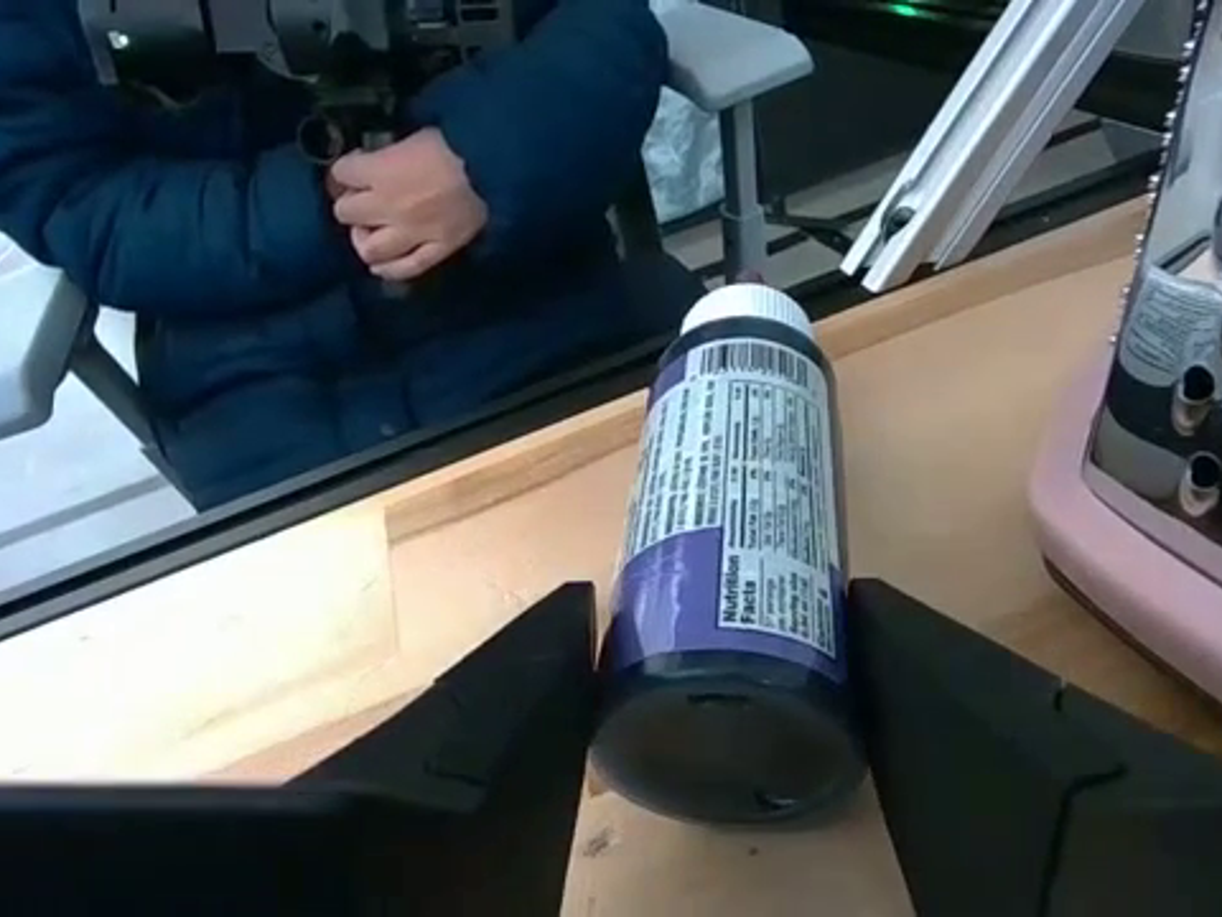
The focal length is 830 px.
<question>To grasp the purple bottle, what opening width is needed? A rough figure will do. Reply in plain English.</question>
<answer>About 1 inch across.</answer>
<question>The purple bottle or the person, which one's closer? Reply in plain English.</question>
<answer>The purple bottle is nearer the lens.</answer>
